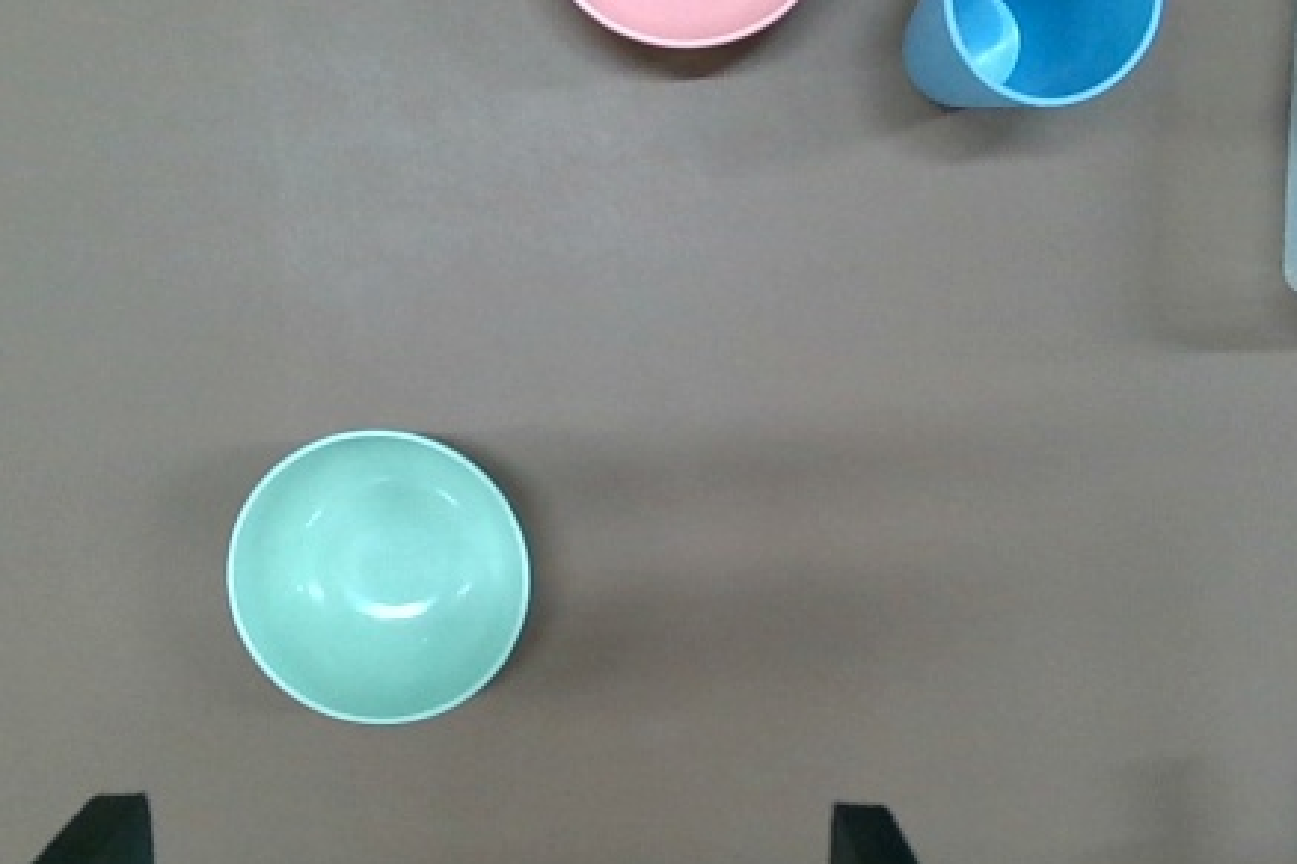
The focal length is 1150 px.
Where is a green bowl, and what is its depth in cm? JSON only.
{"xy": [375, 553], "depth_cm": 55.6}
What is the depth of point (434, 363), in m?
0.56
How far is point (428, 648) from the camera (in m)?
0.55
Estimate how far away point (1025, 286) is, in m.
0.55
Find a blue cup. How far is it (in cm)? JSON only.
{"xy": [1040, 16], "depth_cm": 50.8}
